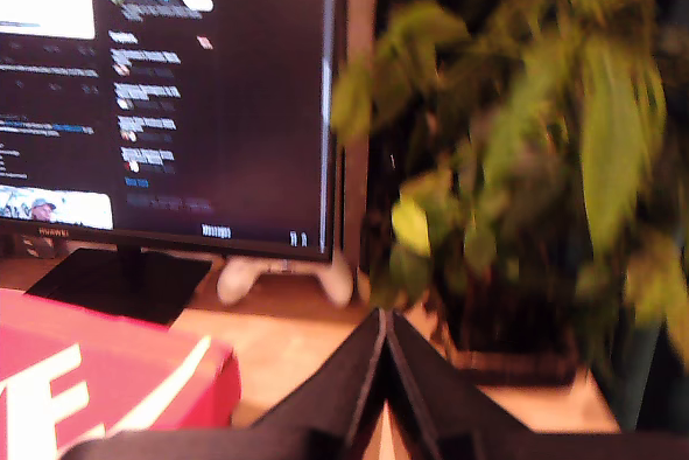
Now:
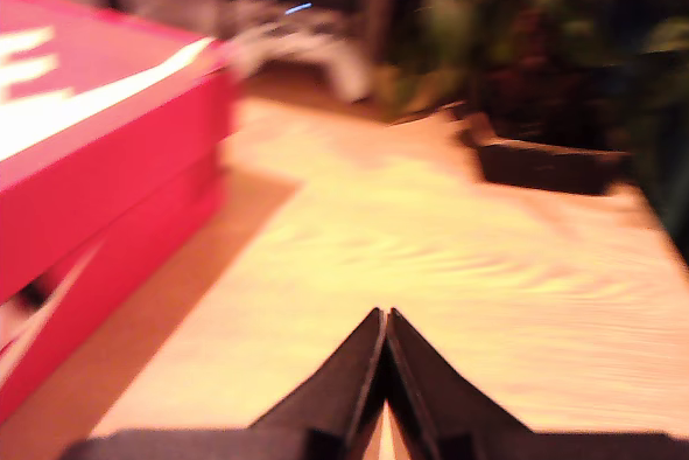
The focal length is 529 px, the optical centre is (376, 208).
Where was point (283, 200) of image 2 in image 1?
hidden
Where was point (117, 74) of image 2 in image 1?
[143, 391]
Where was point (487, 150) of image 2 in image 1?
[456, 368]
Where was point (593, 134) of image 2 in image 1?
[551, 332]
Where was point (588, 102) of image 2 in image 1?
[541, 305]
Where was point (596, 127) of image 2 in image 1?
[552, 326]
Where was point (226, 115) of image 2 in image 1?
[230, 394]
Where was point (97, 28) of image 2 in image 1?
[125, 333]
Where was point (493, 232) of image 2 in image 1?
hidden
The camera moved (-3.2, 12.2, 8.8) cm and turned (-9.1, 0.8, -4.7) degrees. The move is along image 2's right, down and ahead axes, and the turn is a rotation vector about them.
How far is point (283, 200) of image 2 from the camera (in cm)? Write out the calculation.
Match in image 1: hidden, so can't triangulate
Depth by eye ≈ 39.4 cm
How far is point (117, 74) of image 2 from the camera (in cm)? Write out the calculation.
Match in image 1: (143, 391)
Lens distortion: small
Without the rotation = (143, 391) rotated by (9.1, -0.8, 4.7) degrees = (133, 283)
Parallax in y = 283 - 74 = 209 px
Pixels from centre = 283 - 208 = 75 px
Depth = (focal length × move down - pixels from centre × move ahead) / parallax = (529 × 12.2 - 75 × 8.8) / 209 = (6453.8 - 660) / 209 = 5793.8 / 209 = 27.7 cm
